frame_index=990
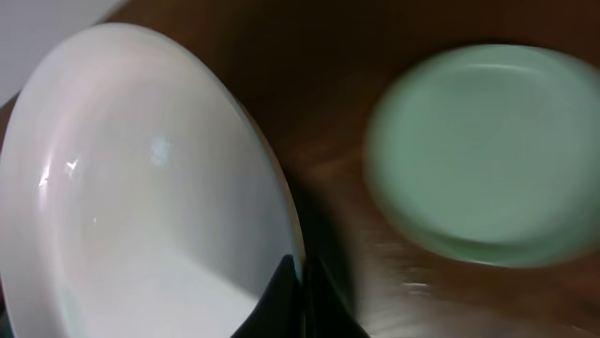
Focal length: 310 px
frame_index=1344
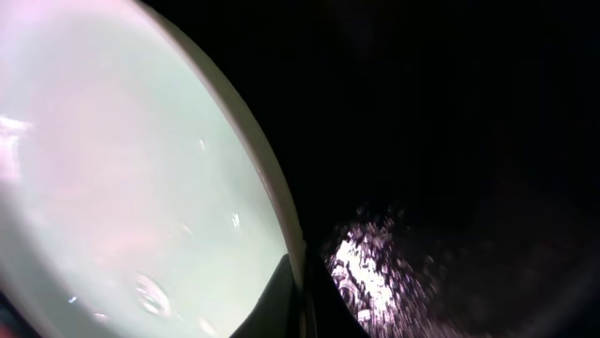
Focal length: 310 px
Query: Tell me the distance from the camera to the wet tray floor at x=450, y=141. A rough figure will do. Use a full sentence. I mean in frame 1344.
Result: The wet tray floor at x=450, y=141 lies at roughly 101 millimetres from the camera.
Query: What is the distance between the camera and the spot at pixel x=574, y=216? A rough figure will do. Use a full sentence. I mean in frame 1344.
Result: The spot at pixel x=574, y=216 lies at roughly 96 millimetres from the camera.
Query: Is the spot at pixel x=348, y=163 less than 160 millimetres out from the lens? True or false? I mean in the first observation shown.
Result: false
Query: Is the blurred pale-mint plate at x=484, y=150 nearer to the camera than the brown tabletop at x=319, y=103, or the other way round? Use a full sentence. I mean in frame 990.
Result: From the camera's viewpoint, the closer of the brown tabletop at x=319, y=103 and the blurred pale-mint plate at x=484, y=150 is the blurred pale-mint plate.
